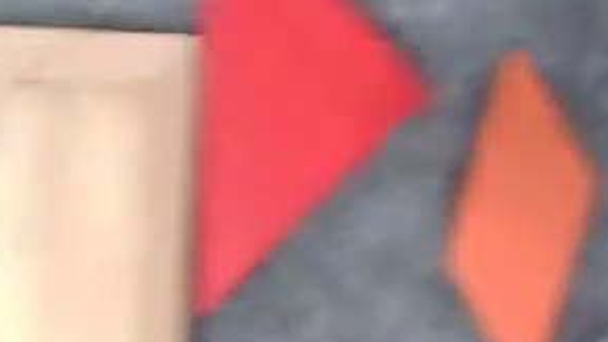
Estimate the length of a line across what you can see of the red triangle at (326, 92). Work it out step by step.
Physical size ≈ 5.0 cm
Opposite edges: (202, 91), (425, 94)
Size in pixels = sqrt((425 - 202)^2 + (94 - 91)^2) = 223 px
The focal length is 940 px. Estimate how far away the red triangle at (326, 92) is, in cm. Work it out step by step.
Distance from the camera = focal length * physical size / size in pixels = 940 * 5.0 / 223 = 21.1 cm
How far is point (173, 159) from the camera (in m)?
0.22
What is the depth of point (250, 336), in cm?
21.9
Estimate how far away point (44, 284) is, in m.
0.22
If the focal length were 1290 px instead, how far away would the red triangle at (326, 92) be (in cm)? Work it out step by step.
Distance from the camera = focal length * physical size / size in pixels = 1290 * 5.0 / 223 = 28.9 cm
